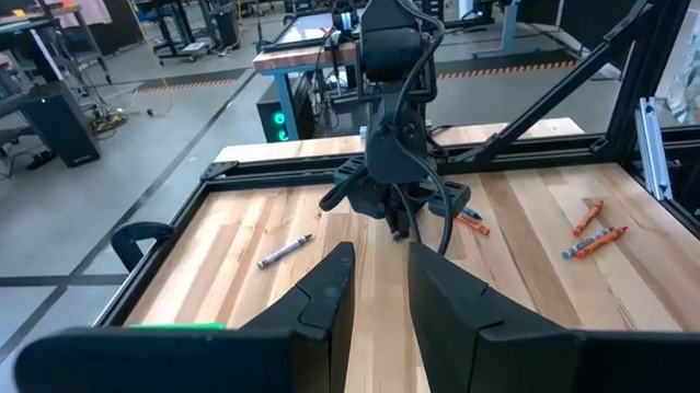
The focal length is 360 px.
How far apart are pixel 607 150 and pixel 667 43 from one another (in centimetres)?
16.6

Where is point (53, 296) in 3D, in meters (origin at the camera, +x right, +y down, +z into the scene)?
(-1.475, 0.495, 1.747)

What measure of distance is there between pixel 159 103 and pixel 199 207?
4090 millimetres

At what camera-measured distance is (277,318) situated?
61 millimetres

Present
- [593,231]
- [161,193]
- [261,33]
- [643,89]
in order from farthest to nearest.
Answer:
1. [261,33]
2. [161,193]
3. [643,89]
4. [593,231]

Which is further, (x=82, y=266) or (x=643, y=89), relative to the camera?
(x=82, y=266)

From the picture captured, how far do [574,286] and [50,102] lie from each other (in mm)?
3634

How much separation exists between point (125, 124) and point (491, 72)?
12.518 feet

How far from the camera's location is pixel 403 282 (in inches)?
17.48

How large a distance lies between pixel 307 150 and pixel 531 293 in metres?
0.513

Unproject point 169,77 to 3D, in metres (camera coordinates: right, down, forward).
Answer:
(-2.523, -1.667, 4.942)

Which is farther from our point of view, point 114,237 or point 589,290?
point 114,237

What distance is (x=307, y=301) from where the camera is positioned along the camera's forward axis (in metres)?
0.067

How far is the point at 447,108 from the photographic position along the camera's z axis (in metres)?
3.036

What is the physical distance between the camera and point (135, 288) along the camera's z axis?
480 millimetres

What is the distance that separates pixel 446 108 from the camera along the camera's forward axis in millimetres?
3039

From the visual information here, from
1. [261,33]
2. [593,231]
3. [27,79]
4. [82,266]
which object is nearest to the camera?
[593,231]

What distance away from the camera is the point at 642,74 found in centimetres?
49.7

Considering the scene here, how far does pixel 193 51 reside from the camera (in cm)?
525.1

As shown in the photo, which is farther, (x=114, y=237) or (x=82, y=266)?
(x=82, y=266)

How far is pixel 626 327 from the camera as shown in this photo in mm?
356

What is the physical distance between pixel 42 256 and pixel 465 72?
12.449 ft

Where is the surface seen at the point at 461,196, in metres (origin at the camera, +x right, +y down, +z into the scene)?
(0.133, 0.000, 0.423)
